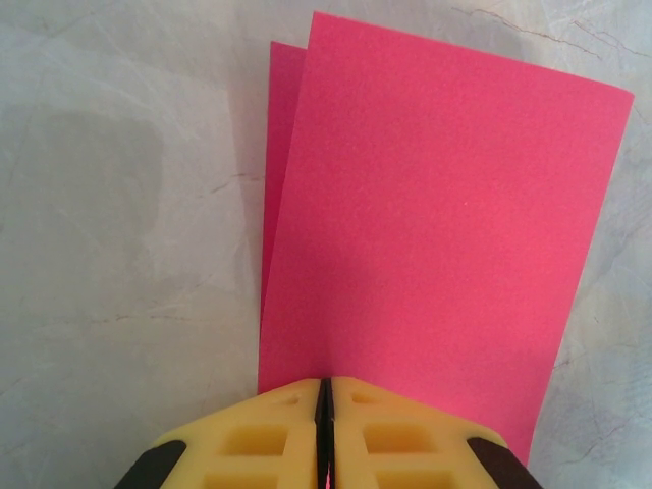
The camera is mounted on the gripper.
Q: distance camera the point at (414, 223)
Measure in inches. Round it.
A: That's 4 in.
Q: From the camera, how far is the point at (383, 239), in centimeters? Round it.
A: Depth: 9 cm.
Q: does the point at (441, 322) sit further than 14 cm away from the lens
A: no
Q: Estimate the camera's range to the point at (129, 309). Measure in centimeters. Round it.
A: It's roughly 7 cm from the lens.
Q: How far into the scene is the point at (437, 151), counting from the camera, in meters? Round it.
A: Looks like 0.09 m.
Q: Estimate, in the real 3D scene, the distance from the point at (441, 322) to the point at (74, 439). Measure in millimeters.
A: approx 82 mm
